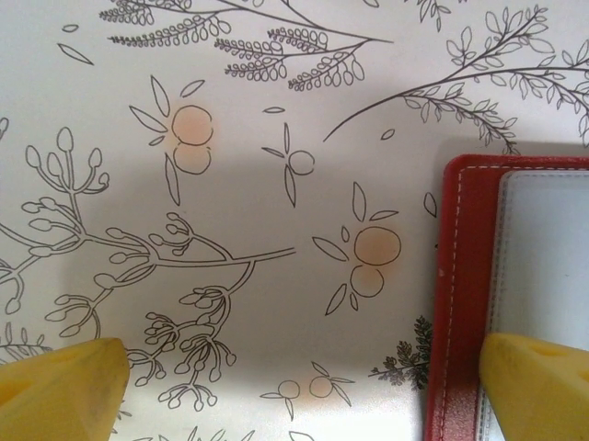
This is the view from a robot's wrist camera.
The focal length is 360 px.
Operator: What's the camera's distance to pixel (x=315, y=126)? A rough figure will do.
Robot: 4 inches.
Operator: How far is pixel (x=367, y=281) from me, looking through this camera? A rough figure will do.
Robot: 4 inches.
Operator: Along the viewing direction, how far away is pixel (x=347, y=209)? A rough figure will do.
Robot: 4 inches.
